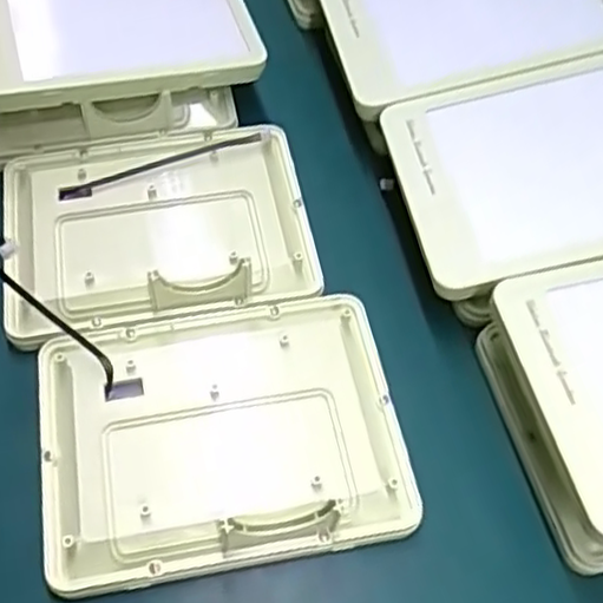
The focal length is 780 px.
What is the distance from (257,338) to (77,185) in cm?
11.0

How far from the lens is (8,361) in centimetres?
33.1

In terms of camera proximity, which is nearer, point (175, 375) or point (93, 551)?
point (93, 551)

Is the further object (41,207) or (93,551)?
(41,207)

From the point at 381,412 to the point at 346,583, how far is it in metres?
0.063

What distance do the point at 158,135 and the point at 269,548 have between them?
7.87 inches

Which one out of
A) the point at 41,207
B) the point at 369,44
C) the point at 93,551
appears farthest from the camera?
the point at 369,44

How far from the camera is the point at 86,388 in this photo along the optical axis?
299 millimetres

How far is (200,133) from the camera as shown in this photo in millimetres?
371

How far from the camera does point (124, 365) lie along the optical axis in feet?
0.993

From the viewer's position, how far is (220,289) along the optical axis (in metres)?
0.325

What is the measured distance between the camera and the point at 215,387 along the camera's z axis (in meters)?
0.299

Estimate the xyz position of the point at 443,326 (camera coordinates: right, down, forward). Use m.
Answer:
(0.062, 0.011, 0.350)

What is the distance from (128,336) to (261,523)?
9.4cm

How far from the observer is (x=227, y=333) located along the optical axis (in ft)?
1.048

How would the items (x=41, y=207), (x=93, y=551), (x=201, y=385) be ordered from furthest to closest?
1. (x=41, y=207)
2. (x=201, y=385)
3. (x=93, y=551)

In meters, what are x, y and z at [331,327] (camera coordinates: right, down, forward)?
(0.012, 0.010, 0.321)

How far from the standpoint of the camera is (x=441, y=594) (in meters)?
0.288

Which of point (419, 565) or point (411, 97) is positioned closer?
point (419, 565)

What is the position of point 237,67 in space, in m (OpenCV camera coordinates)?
(-0.030, -0.110, 0.362)

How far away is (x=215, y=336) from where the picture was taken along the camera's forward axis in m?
0.318

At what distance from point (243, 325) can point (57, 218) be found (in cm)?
9.7

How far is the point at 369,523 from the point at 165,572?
0.074 meters
